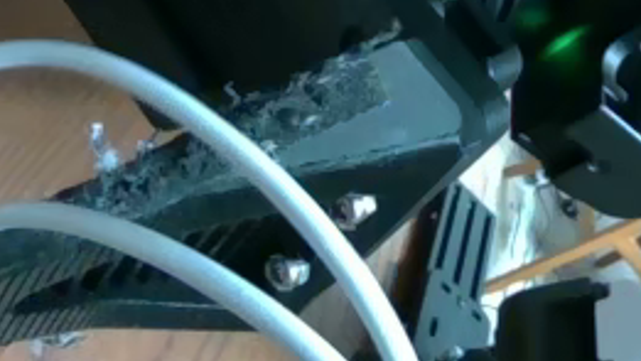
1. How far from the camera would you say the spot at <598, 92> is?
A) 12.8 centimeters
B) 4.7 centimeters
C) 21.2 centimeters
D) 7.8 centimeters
C)
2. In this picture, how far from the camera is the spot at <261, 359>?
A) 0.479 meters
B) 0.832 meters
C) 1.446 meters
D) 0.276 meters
A)
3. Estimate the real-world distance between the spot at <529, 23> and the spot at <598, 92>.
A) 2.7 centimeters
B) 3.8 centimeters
A)
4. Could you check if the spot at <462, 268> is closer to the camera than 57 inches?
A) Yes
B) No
A)
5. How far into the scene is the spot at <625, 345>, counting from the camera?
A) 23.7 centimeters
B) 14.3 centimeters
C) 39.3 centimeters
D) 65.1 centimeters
C)
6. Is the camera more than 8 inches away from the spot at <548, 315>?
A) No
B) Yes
B)
